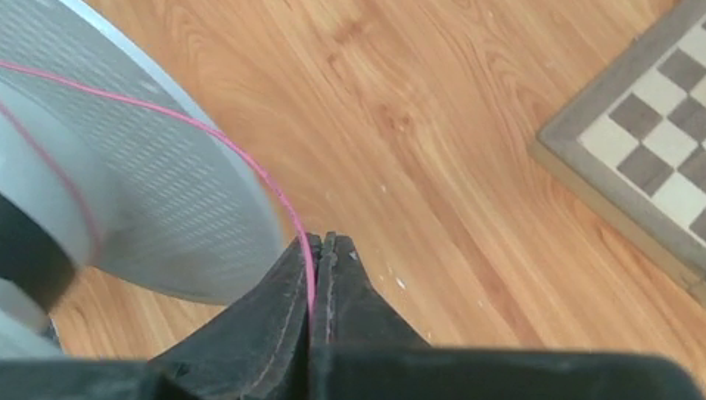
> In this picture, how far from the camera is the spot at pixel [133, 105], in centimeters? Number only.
15.5
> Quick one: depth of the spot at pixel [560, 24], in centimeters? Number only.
51.7
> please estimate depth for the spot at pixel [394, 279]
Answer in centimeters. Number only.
42.5
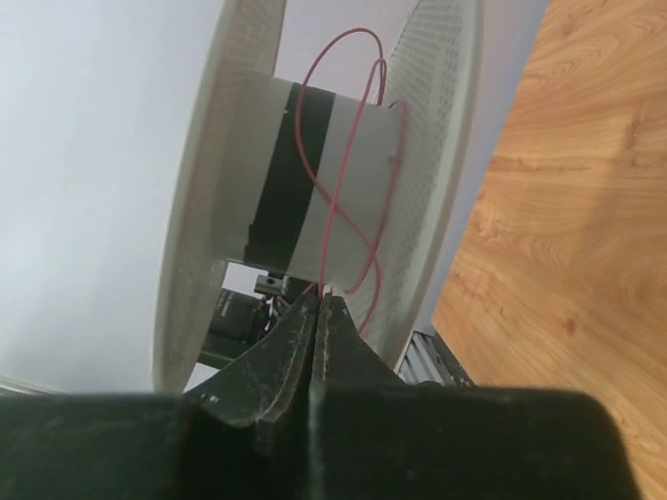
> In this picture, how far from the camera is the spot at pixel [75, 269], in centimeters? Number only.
77.9
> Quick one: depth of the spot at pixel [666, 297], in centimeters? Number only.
31.2
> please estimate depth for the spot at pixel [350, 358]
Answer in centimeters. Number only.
9.2
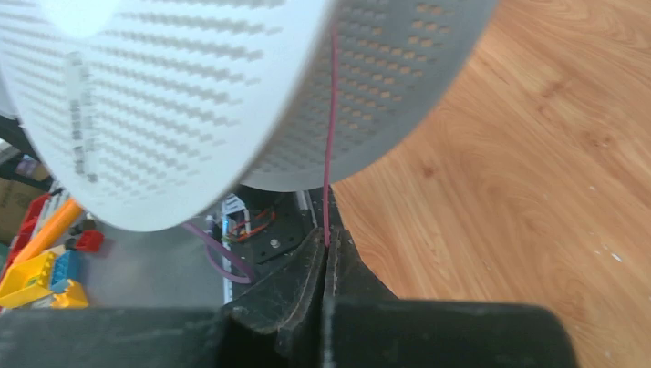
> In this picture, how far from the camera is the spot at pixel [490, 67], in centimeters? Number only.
49.5
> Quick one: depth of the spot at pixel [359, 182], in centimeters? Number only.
48.6
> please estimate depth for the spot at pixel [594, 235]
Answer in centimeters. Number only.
32.3
